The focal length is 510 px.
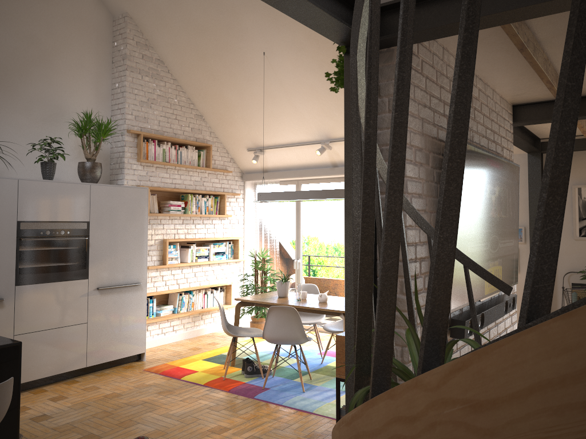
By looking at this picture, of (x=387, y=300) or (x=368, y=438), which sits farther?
(x=387, y=300)

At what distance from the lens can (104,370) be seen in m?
5.46

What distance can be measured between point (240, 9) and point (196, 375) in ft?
13.1

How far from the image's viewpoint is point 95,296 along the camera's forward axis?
5324 mm

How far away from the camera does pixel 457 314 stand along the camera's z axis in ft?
8.75

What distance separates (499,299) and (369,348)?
218 centimetres

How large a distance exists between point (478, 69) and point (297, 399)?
313 cm

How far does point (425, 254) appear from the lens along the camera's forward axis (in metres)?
2.32

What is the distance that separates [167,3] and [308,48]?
5.89 feet

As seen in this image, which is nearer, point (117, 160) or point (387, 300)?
point (387, 300)

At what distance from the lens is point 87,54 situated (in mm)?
6195

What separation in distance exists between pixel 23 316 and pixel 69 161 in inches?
78.3

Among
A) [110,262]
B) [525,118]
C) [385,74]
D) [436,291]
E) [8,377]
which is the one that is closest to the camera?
[436,291]

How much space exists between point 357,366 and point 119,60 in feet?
19.7

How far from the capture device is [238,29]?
589 cm

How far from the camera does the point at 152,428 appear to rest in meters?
3.89

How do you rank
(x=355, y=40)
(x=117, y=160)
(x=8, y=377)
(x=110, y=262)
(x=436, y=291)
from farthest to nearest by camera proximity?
(x=117, y=160)
(x=110, y=262)
(x=8, y=377)
(x=355, y=40)
(x=436, y=291)

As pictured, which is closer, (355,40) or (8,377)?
(355,40)

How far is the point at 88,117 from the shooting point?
5589 millimetres

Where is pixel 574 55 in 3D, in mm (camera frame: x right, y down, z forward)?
(390, -197, 701)

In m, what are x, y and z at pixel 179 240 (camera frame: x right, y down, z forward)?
(-1.53, 0.58, 6.85)

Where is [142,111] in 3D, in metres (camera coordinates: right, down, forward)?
(-1.93, -1.11, 6.49)

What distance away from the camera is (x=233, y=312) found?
779cm
